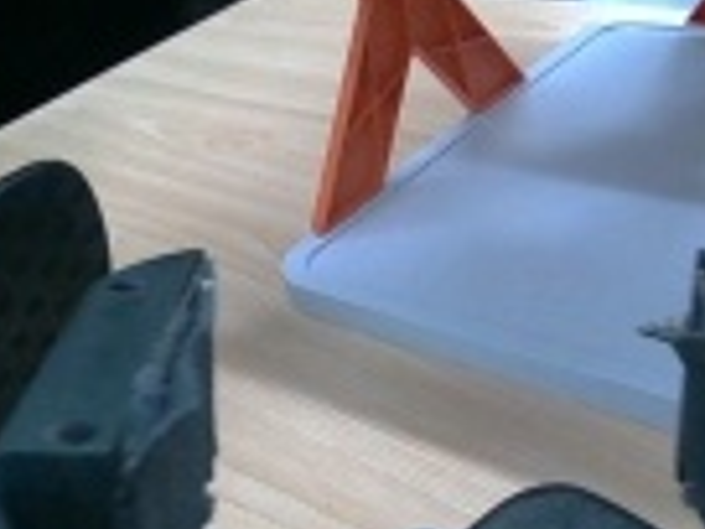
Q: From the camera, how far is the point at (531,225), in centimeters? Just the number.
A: 41.5
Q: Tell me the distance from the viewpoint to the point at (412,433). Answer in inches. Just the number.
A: 13.6
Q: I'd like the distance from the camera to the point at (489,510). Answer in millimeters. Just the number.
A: 287
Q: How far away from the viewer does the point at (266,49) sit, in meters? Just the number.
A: 0.655
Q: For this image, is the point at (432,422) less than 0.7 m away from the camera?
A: yep
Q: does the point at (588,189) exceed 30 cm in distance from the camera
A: yep
